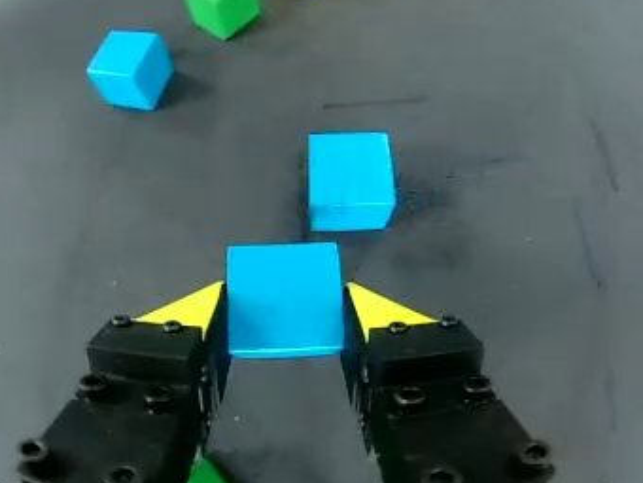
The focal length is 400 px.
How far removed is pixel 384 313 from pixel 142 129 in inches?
6.15

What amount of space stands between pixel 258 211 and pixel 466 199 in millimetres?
92

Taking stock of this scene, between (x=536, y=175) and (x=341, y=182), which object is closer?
(x=341, y=182)

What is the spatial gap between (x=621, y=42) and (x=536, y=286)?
19.8 centimetres

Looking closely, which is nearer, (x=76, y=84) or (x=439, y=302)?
(x=439, y=302)

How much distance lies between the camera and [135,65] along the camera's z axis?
6.28 inches

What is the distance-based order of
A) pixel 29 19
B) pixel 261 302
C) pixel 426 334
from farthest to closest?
pixel 29 19
pixel 261 302
pixel 426 334

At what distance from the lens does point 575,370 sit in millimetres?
145

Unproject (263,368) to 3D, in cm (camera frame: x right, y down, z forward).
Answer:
(-2.1, 5.0, 15.0)

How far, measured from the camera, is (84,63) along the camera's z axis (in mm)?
197

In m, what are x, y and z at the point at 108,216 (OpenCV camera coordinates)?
(-0.099, -0.007, 0.168)

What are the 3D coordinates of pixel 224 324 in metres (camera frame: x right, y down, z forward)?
(-0.024, 0.022, 0.099)

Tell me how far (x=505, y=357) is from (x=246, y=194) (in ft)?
0.432

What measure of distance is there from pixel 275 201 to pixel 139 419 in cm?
12.1

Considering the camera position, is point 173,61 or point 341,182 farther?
point 173,61

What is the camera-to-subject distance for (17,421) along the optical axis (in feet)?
0.448

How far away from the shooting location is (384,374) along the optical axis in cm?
7.3

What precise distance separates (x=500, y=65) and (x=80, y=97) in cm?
24.3

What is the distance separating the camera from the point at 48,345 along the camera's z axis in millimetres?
149

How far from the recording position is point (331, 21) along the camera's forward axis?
0.666 ft

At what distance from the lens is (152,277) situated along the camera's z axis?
0.161m

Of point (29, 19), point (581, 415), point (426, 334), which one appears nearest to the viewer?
point (426, 334)

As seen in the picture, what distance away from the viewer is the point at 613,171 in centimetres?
17.2
